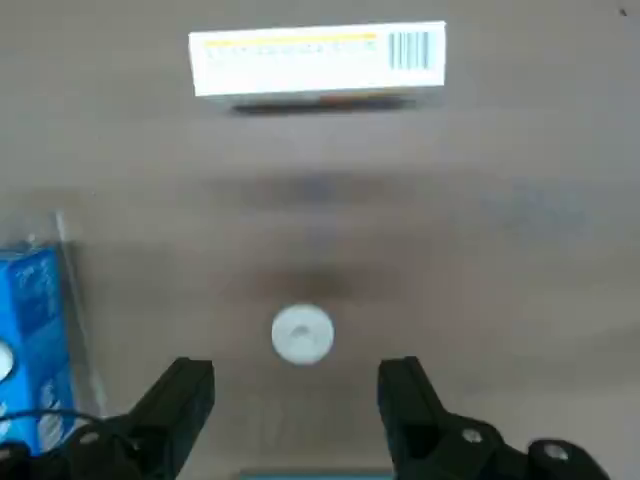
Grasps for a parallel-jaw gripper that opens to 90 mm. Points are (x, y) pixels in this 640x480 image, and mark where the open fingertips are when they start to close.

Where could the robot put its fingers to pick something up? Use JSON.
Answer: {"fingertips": [[315, 23], [319, 112]]}

